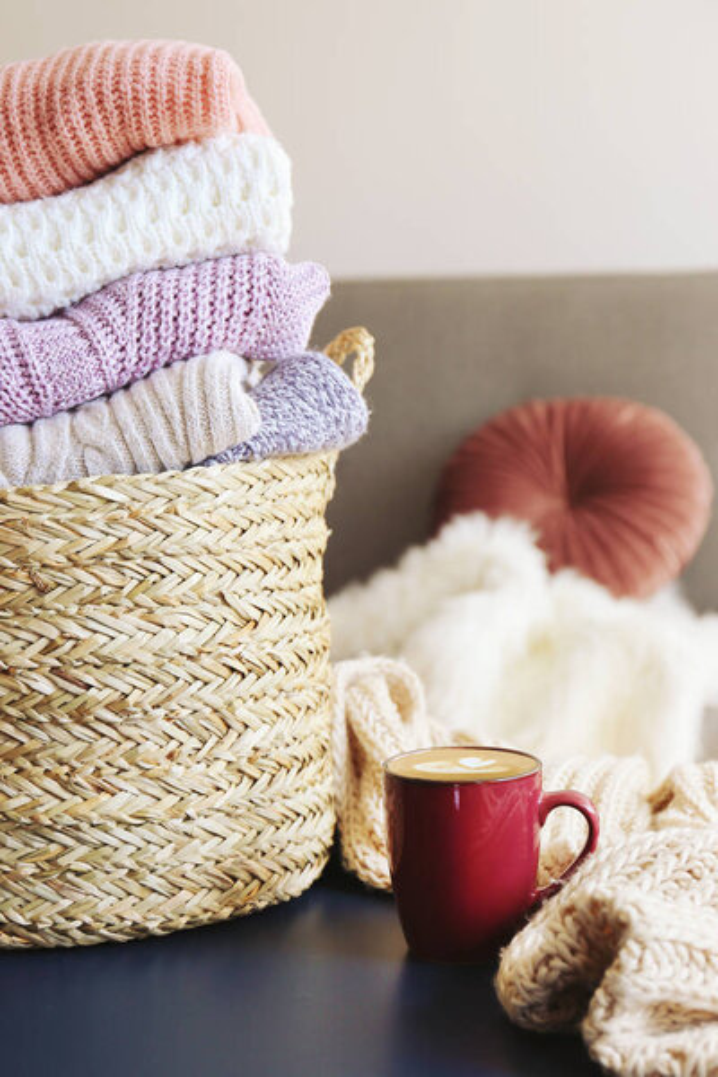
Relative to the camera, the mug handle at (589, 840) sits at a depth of 1011mm.
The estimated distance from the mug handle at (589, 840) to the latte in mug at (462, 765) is 82mm.
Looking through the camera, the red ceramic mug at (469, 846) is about 974mm away.
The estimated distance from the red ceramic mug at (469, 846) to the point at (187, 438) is 273mm.
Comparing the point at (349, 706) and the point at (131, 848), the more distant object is the point at (349, 706).
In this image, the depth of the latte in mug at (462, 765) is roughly 1015mm.
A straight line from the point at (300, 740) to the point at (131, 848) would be 129mm long.
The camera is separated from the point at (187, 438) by 1022mm.
